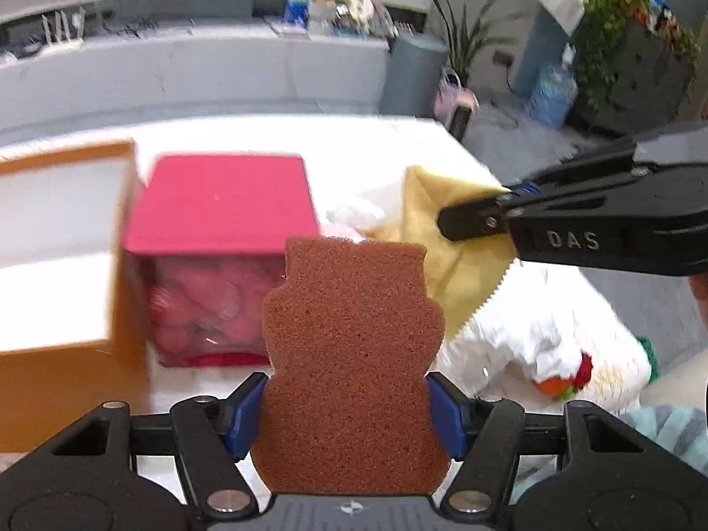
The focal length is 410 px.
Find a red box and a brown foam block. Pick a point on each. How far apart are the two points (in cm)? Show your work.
Red box: at (210, 224), depth ~ 23.7 cm
Brown foam block: at (354, 332), depth ~ 13.3 cm
Difference in the image plane ~ 10.0 cm
Depth difference = 23.7 - 13.3 = 10.4 cm
Total distance = sqrt(difference in the image plane**2 + depth difference**2) = sqrt(10.0**2 + 10.4**2) = 14.4 cm
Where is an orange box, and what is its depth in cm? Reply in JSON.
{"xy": [27, 332], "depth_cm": 26.6}
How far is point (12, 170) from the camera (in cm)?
25.1
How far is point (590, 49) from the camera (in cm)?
195.2
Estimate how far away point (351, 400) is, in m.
0.13
